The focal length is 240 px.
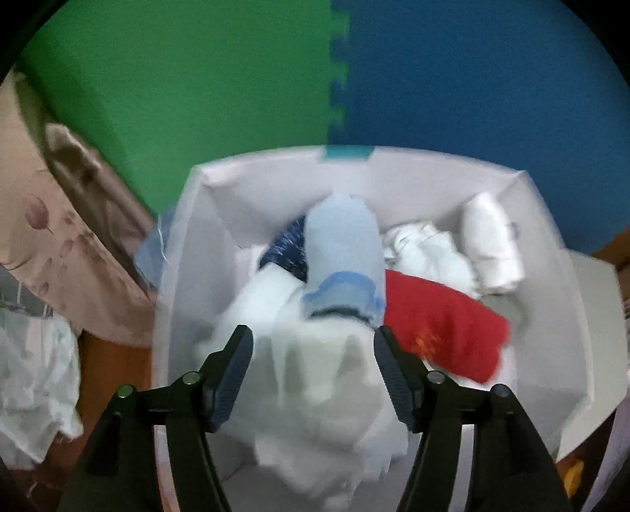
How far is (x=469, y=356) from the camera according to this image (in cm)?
14.7

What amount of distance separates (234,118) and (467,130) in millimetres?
374

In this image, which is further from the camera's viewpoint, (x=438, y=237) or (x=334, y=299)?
(x=438, y=237)

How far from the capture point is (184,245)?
0.133m

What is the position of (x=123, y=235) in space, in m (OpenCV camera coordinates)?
(-0.476, -0.081, 0.468)

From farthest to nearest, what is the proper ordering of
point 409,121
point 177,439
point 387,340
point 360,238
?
point 409,121 > point 360,238 > point 387,340 > point 177,439

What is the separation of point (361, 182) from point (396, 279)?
0.083 meters

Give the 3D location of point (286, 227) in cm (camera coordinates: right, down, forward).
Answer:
(-2.7, -4.0, 23.7)

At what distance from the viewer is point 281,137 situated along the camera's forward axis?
1.178ft

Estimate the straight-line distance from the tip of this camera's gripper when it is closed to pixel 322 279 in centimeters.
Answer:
3.5

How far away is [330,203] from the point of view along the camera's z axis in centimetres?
19.1

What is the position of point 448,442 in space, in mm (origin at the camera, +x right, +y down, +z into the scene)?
(36, 47, 45)

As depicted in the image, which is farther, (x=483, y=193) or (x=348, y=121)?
(x=348, y=121)

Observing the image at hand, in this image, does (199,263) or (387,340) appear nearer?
(387,340)

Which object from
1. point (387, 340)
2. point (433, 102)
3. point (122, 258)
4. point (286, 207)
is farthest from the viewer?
point (122, 258)

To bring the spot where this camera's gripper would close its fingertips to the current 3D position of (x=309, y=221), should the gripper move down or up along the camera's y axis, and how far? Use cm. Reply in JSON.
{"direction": "up", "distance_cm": 7.1}

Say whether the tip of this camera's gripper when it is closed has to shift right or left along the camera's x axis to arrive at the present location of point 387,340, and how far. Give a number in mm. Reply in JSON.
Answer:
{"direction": "right", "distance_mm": 32}

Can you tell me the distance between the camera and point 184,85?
10.13 inches

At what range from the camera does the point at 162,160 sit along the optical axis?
15.18 inches

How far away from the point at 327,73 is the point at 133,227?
54.7cm

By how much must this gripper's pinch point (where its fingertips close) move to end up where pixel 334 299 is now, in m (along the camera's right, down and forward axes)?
(0.012, -0.016, 0.009)

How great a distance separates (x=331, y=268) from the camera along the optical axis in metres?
0.153

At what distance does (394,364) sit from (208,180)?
0.171 meters

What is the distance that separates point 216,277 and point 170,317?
0.233ft

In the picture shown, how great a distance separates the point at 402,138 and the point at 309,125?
14.9 centimetres

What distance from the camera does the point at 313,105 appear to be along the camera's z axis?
30.3cm

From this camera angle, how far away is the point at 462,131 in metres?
0.285
